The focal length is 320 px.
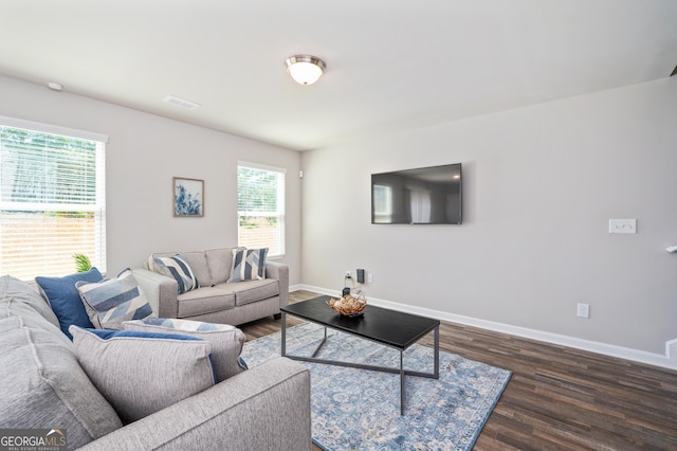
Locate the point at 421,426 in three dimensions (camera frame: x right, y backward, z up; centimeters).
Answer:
(49, -189, -119)

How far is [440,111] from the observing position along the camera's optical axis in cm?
350

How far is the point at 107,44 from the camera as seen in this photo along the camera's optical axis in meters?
2.23

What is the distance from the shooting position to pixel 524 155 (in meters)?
3.35

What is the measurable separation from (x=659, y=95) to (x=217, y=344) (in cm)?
385

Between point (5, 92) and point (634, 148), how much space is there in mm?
5484

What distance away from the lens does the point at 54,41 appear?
2.20 m

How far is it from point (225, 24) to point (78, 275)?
194 centimetres

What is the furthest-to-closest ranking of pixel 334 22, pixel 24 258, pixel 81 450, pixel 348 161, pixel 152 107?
pixel 348 161 > pixel 152 107 > pixel 24 258 > pixel 334 22 > pixel 81 450

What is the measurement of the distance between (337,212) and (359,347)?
2405mm

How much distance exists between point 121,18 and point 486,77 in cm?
268

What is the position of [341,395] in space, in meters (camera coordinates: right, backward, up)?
(0.02, -2.22, -1.18)

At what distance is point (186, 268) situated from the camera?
3479 mm

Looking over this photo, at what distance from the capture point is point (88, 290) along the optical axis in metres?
1.92

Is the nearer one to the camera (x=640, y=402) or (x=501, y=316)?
(x=640, y=402)

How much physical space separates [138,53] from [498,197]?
3.58 metres

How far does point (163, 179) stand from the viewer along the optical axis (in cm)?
375

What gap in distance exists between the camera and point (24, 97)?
2.83 metres

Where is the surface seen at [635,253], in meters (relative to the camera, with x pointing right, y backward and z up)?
(2.62, -2.82, -0.25)

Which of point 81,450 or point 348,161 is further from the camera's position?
point 348,161

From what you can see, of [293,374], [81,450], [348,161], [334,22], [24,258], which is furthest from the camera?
[348,161]

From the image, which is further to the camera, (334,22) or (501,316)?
(501,316)

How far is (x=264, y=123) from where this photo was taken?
3922 mm
